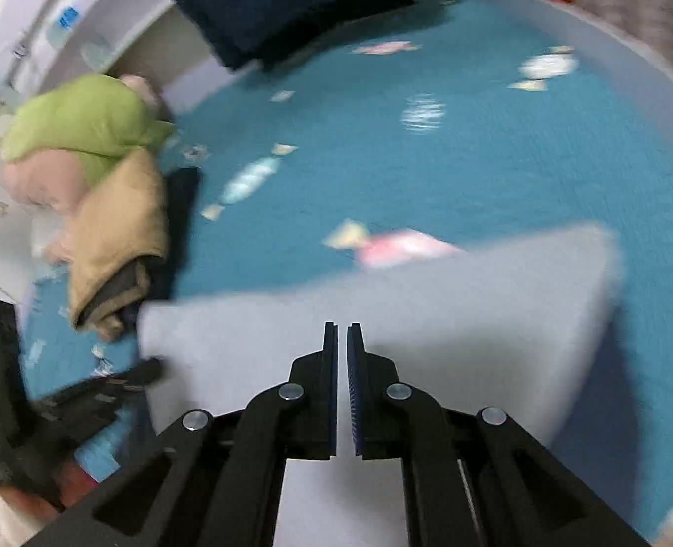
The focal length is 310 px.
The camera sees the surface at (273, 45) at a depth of 22.9 inches.
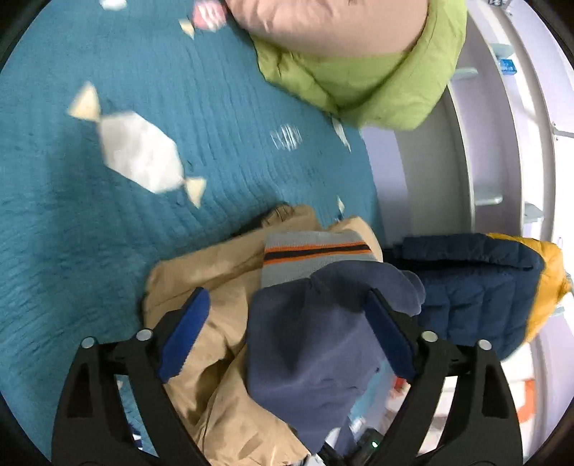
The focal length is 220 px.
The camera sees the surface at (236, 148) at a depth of 10.1 inches.
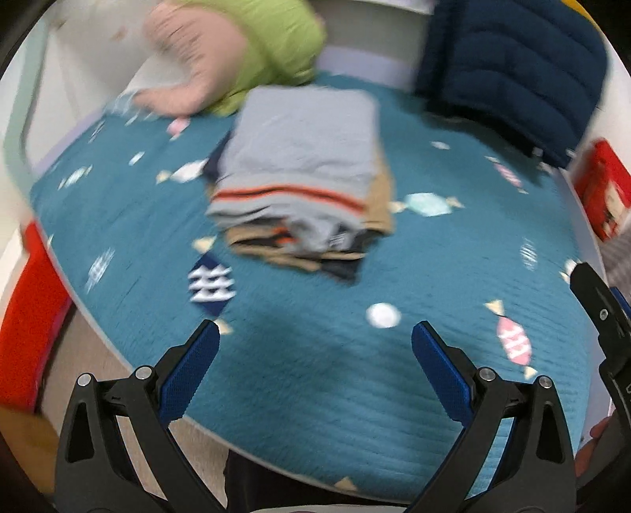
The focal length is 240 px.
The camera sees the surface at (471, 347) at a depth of 11.6 inches.
